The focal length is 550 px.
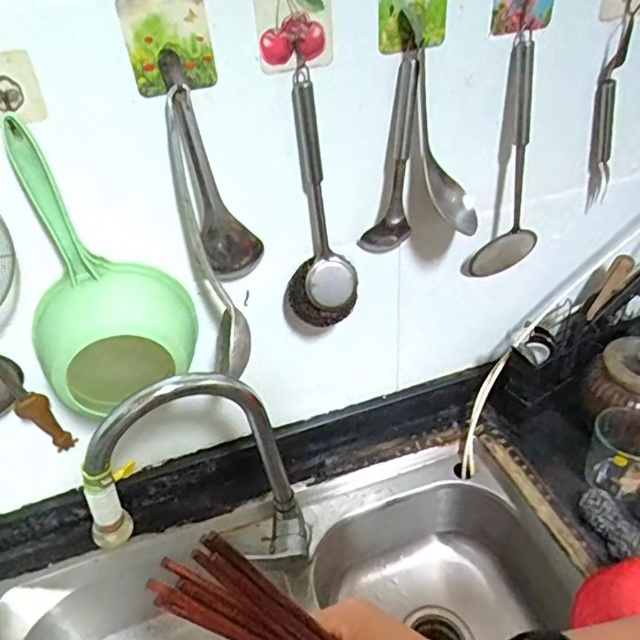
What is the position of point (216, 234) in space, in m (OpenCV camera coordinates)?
(-0.113, -0.093, 0.592)

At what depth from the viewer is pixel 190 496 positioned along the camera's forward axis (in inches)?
32.03

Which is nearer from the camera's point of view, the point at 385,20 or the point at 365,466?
the point at 385,20

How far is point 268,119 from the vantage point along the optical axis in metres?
0.567

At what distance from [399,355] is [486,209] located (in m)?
0.261

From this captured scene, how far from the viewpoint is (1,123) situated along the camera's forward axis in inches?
19.10

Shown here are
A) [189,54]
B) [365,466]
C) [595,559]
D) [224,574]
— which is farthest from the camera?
[365,466]

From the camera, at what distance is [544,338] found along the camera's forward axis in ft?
2.577

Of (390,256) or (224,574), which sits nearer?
(224,574)

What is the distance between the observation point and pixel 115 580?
2.560ft

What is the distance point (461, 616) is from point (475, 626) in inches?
0.88

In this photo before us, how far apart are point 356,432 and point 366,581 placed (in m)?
0.234

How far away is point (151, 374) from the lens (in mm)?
585

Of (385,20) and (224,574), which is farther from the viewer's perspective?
(385,20)

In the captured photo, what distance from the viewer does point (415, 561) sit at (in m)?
0.868

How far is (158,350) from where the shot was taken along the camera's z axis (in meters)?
0.568

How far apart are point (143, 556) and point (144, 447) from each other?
159 mm

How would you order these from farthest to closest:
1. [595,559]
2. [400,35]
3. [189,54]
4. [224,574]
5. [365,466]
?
[365,466] → [595,559] → [400,35] → [189,54] → [224,574]

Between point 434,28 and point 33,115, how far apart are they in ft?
1.326

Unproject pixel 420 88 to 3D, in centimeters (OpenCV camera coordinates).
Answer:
(10.7, -24.7, 58.3)

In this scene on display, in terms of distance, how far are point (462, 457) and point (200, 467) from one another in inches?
15.98

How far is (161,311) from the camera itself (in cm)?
58.3

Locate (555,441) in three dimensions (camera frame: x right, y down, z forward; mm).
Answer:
(368, 190, 852)
